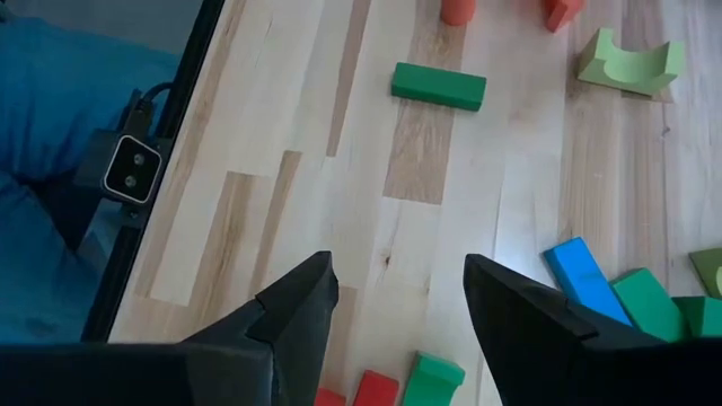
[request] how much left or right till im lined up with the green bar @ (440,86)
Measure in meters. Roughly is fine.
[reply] Right 0.05 m.
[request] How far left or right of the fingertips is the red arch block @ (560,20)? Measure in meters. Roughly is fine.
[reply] Right 0.15 m.
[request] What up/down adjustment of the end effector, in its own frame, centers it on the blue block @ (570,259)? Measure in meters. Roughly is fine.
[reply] Down 0.07 m.
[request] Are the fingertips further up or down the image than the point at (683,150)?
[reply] Down.
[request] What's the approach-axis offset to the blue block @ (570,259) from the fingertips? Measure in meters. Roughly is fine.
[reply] About 0.13 m.
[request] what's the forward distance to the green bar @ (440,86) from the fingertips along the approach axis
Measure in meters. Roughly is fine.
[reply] About 0.21 m.
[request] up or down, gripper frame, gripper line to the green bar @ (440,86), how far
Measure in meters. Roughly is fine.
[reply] Up 0.04 m.
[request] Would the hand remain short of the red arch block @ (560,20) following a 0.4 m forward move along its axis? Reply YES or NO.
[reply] NO.
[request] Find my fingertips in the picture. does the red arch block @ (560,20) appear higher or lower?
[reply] Higher.
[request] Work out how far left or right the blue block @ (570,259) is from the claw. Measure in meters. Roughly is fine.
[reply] Right 0.13 m.
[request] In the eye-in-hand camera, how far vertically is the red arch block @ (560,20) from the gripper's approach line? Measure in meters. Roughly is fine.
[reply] Up 0.09 m.
